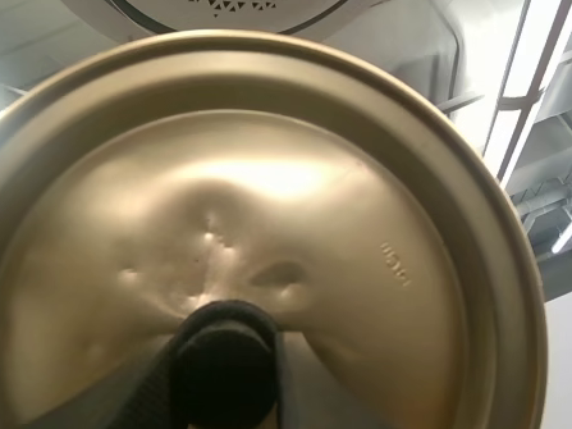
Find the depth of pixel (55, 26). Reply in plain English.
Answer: Pixel (55, 26) sits about 214 cm away.
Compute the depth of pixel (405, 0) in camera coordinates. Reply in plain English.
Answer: That's 212 cm.
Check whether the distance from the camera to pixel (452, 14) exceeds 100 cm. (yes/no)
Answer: yes
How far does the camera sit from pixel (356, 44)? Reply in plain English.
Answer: Its depth is about 223 cm.
